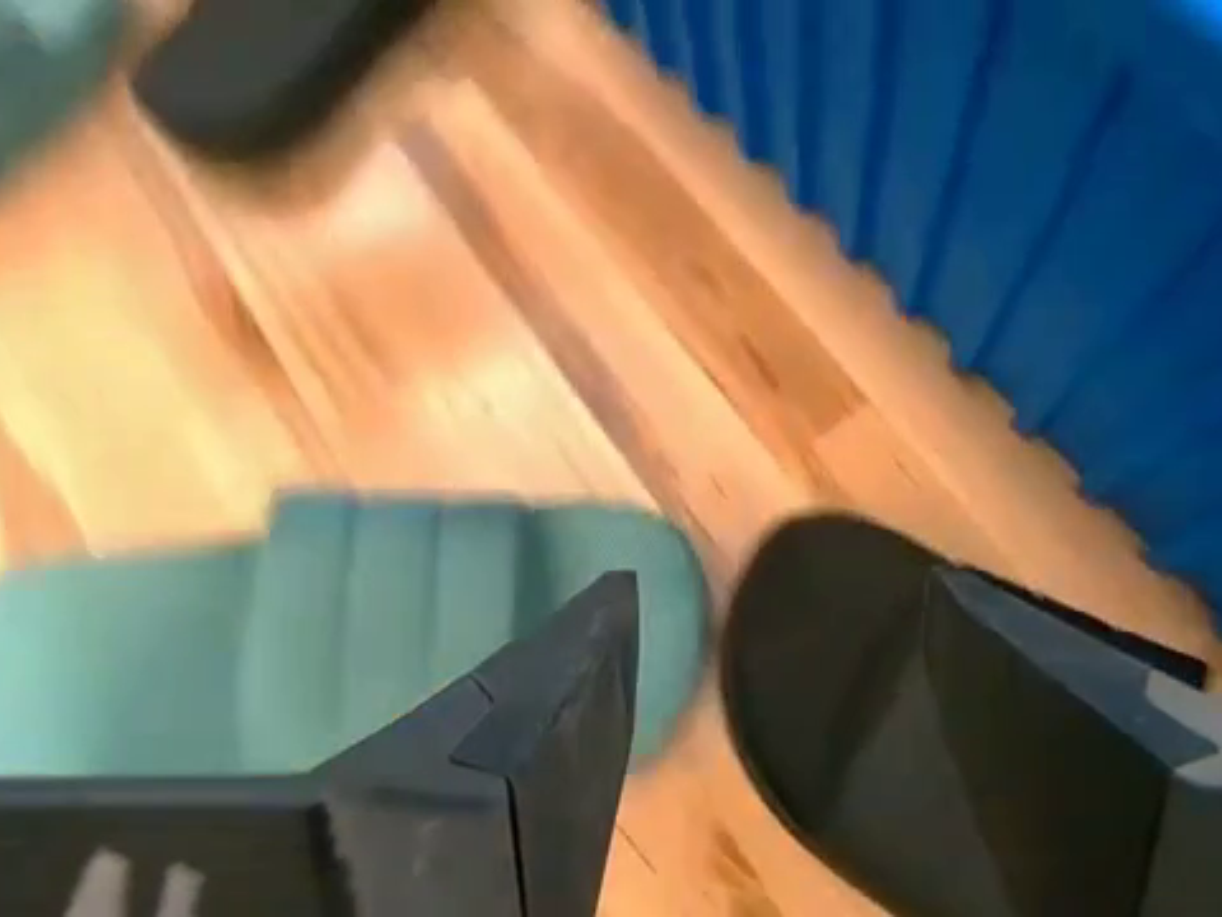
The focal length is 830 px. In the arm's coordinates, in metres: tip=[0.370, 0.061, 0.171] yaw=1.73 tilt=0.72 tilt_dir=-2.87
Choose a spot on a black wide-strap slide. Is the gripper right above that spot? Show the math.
Black wide-strap slide: pixel (999, 760)
Where the gripper would land: (786, 701)
Gap right in the image ≈ 0.021 m
Gap up in the image ≈ -0.020 m
Image right, in the arm's axes = (cos(yaw), sin(yaw)) = (cos(1.73), sin(1.73)) = (-0.159, 0.987)
Image up, in the arm's axes = (-sin(yaw), cos(yaw)) = (-0.987, -0.159)
Move = gap right × image right + gap up × image up = 0.021 × (-0.159, 0.987) + (-0.020) × (-0.987, -0.159) = (0.016, 0.024) m
Goal = tip + move = (0.370, 0.061) + (0.016, 0.024) = (0.386, 0.085) m
Length of the move = √(0.016² + 0.024²) = 0.029 m
Lined up (within 0.02 m)? 0.029 ≥ 0.02, so no
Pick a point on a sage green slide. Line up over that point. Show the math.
Sage green slide: pixel (215, 661)
Where the gripper would land: (786, 701)
Gap right in the image ≈ -0.191 m
Gap up in the image ≈ 0.013 m
Image right, in the arm's axes = (cos(yaw), sin(yaw)) = (cos(1.73), sin(1.73)) = (-0.159, 0.987)
Image up, in the arm's axes = (-sin(yaw), cos(yaw)) = (-0.987, -0.159)
Move = gap right × image right + gap up × image up = -0.191 × (-0.159, 0.987) + 0.013 × (-0.987, -0.159) = (0.018, -0.191) m
Goal = tip + move = (0.370, 0.061) + (0.018, -0.191) = (0.388, -0.130) m
Length of the move = √(0.018² + (-0.191)²) = 0.192 m
Already lined up (within 0.02 m)? 0.192 ≥ 0.02, so no
